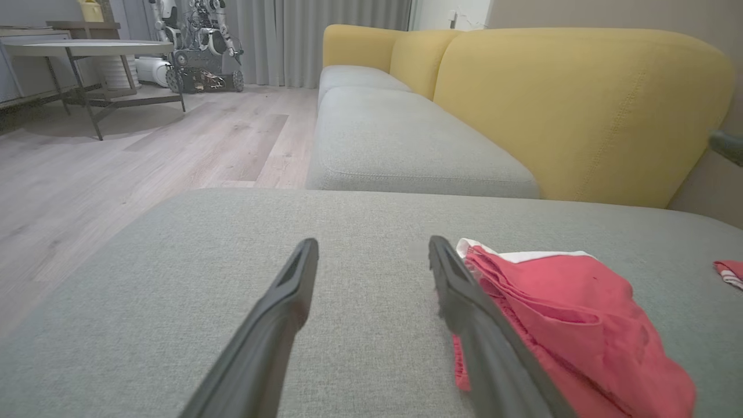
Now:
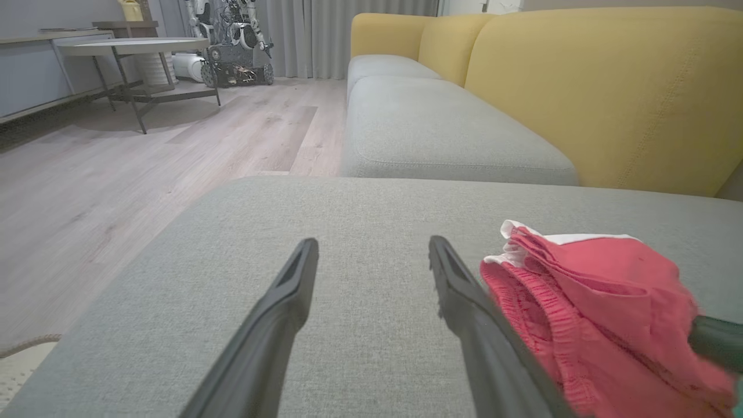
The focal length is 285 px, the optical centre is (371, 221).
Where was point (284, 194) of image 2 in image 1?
[237, 209]
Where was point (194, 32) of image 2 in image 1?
[160, 36]
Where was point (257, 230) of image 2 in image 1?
[202, 250]
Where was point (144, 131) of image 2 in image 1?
[100, 137]
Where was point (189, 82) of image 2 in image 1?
[153, 86]
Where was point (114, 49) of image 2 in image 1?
[68, 50]
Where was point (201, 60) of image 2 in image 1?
[166, 65]
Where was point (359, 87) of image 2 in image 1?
[328, 97]
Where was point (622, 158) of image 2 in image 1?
[579, 171]
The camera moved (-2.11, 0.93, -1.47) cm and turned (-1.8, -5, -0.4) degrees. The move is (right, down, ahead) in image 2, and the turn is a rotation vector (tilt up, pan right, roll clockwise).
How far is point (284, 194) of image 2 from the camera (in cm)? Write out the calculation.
Same point in image 1: (237, 209)
Lens distortion: small
With the camera's turn undone = (237, 209) rotated by (1.8, 5, 0.4) degrees = (266, 200)
Disparity in x = 266 - 284 = -18 px
Pixels from centre = 266 - 371 = -105 px
Depth = (focal length * move right - pixels from centre * move ahead) / disparity = (285 * (-2.11) - (-105) * (-1.47)) / (-18) = (-601.35 - 154.35) / (-18) = -755.7 / (-18) = 42.0 cm
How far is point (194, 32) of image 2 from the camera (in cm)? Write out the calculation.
Same point in image 1: (160, 36)
Lens distortion: too large to triangulate
Depth ~ 278.7 cm
